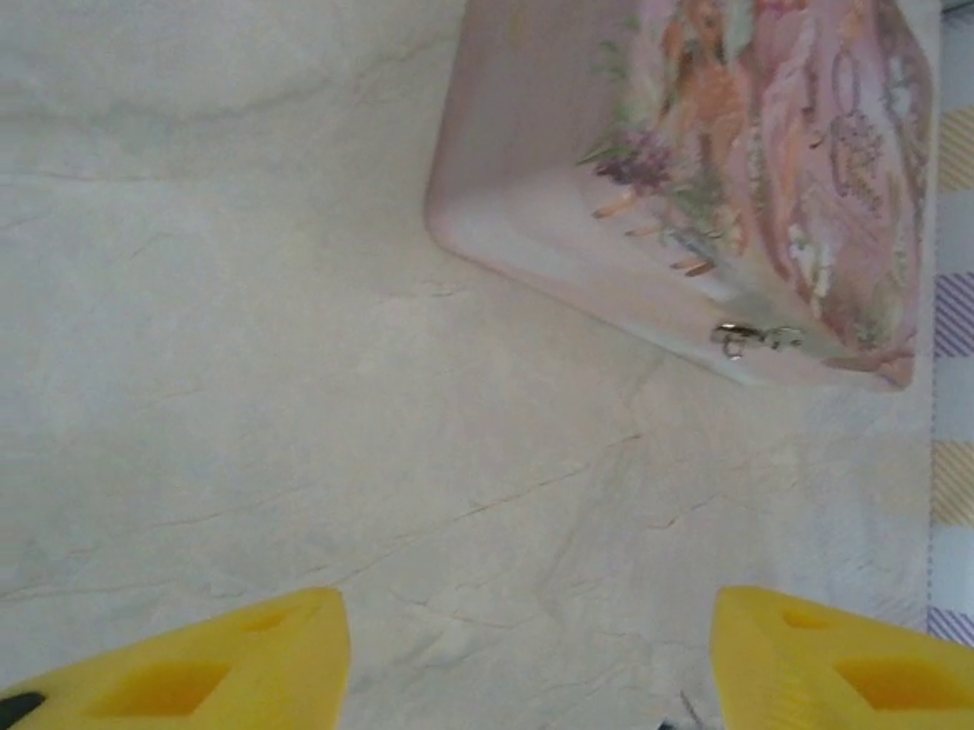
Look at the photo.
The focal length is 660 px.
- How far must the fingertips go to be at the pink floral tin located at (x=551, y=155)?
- The pink floral tin located at (x=551, y=155) is 12.6 cm away.
